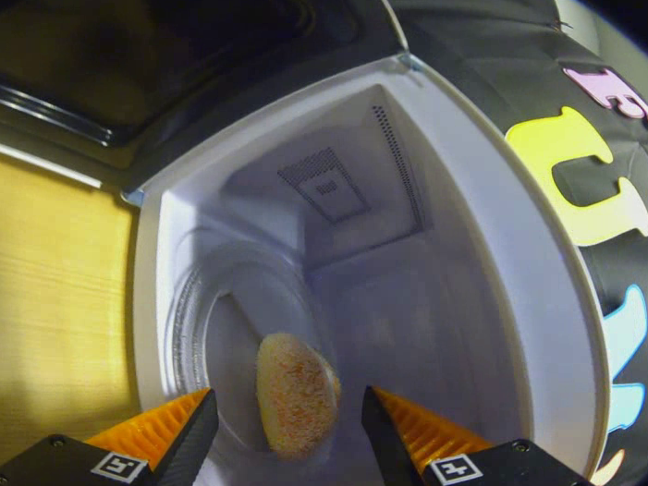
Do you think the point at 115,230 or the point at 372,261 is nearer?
the point at 115,230

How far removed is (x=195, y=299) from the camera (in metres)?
0.175

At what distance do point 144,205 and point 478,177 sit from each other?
0.708 ft

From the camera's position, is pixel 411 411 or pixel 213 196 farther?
pixel 213 196

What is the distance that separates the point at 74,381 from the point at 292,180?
0.218 m

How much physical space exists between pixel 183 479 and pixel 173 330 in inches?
3.98

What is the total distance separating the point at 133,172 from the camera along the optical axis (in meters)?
0.176

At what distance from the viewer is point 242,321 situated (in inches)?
8.05

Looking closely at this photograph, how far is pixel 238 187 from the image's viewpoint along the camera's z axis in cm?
20.8

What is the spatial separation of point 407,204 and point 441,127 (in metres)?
0.162

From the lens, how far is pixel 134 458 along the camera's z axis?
54 millimetres

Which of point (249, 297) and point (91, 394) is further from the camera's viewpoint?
point (249, 297)

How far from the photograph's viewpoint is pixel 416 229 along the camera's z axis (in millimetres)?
322

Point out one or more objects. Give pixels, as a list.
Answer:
- food (298, 394)

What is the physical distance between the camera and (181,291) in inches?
6.66

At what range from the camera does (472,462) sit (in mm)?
58

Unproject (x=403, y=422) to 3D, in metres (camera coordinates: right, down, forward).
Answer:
(0.037, 0.085, 0.101)

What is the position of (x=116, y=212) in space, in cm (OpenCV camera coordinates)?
(-15.9, -3.1, 18.7)
